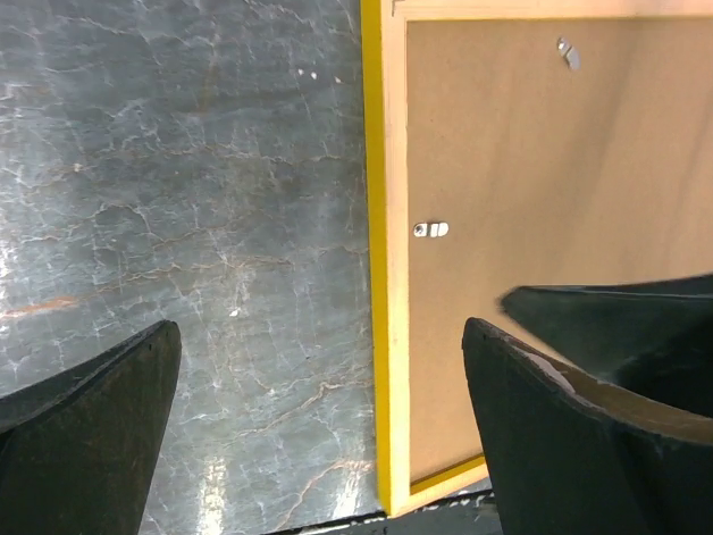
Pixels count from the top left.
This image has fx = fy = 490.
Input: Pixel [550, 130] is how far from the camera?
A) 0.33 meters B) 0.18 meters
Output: A
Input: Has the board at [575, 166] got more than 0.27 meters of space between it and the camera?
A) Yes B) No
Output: A
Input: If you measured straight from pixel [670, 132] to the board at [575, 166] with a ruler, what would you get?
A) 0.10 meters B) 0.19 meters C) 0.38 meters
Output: A
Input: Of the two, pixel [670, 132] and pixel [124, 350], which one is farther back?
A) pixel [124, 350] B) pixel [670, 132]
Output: B
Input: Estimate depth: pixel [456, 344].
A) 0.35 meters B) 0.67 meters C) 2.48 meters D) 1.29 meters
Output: A
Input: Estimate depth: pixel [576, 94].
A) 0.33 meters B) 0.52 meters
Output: A
